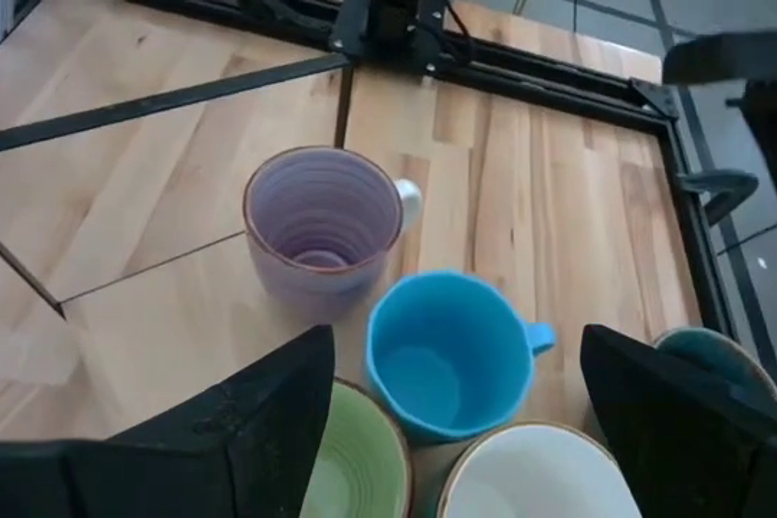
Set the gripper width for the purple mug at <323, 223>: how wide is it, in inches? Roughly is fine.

I'd say 4 in.

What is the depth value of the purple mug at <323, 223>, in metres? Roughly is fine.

Depth: 0.33 m.

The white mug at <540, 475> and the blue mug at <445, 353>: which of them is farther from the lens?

That would be the blue mug.

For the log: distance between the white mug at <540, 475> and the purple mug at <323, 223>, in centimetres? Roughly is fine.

approx 21 cm

